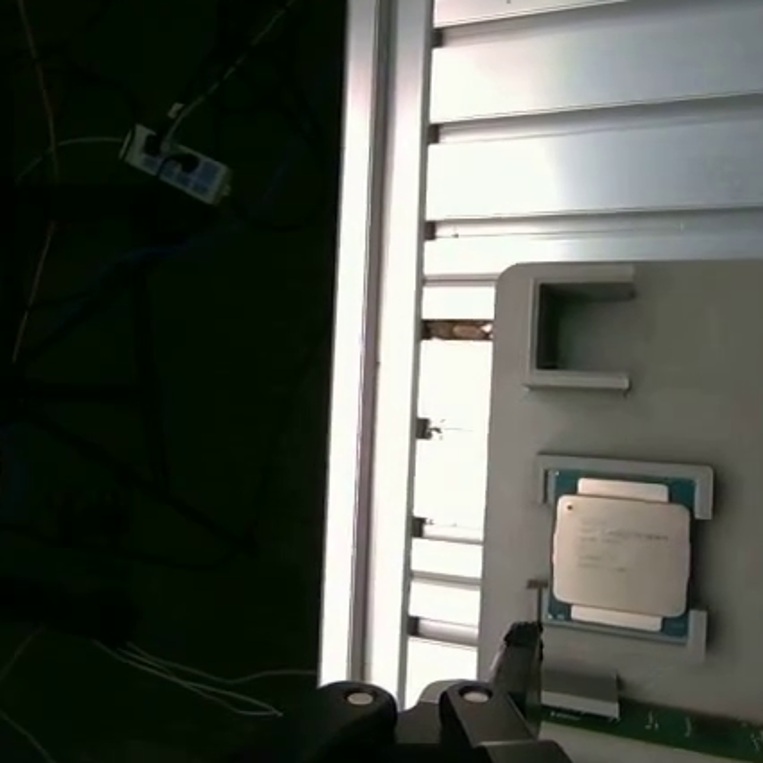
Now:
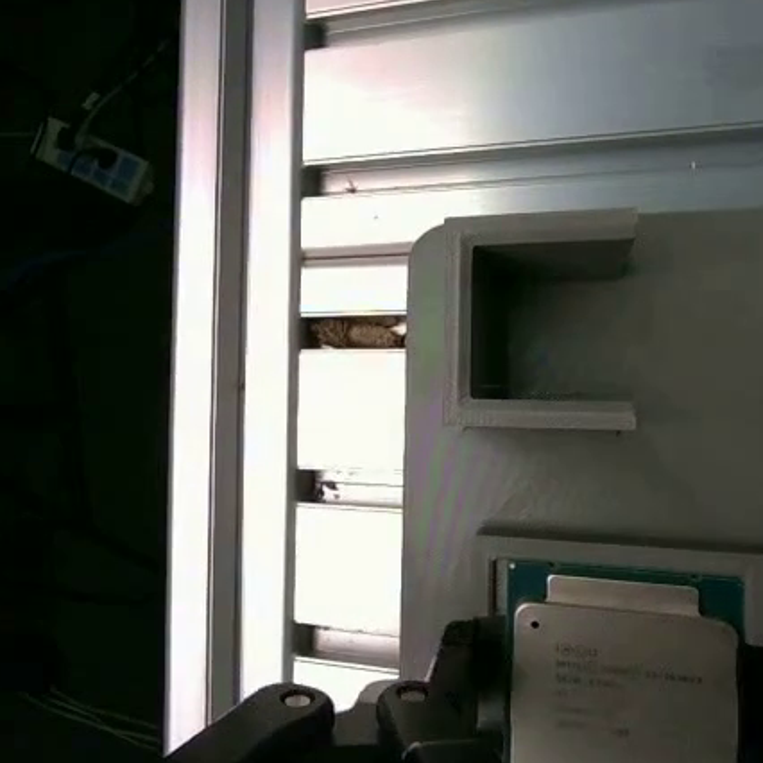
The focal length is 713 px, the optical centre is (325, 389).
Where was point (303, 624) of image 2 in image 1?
[418, 518]
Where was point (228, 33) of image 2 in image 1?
[373, 128]
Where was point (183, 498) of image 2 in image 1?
[340, 436]
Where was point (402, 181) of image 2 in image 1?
[491, 232]
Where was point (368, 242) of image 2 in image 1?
[467, 271]
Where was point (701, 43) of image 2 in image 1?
[681, 159]
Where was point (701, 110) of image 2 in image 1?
[680, 199]
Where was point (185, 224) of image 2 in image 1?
[343, 255]
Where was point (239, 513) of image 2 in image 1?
[376, 446]
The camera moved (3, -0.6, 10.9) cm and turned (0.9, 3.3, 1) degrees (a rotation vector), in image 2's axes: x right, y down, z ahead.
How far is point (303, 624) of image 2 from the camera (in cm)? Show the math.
Same point in image 1: (418, 518)
Lens distortion: small
With the camera's turn undone = (418, 518) rotated by (-0.9, -3.3, -1) degrees = (379, 528)
Disparity in y = 528 - 624 = -96 px
Pixels from centre = 528 - 389 = 139 px
Depth = (focal length * move down - pixels from centre * move ahead) / disparity = (713 * (-0.6) - 139 * 10.9) / (-96) = (-427.8 - 1515.1) / (-96) = -1942.9 / (-96) = 20.2 cm
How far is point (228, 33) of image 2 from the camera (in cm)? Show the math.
Same point in image 1: (373, 128)
Lens distortion: small
With the camera's turn undone = (373, 128) rotated by (-0.9, -3.3, -1) degrees = (327, 141)
Disparity in y = 141 - 33 = 108 px
Pixels from centre = 141 - 389 = -248 px
Depth = (focal length * move down - pixels from centre * move ahead) / disparity = (713 * (-0.6) - (-248) * 10.9) / 108 = (-427.8 - (-2703.2)) / 108 = 2275.4 / 108 = 21.1 cm
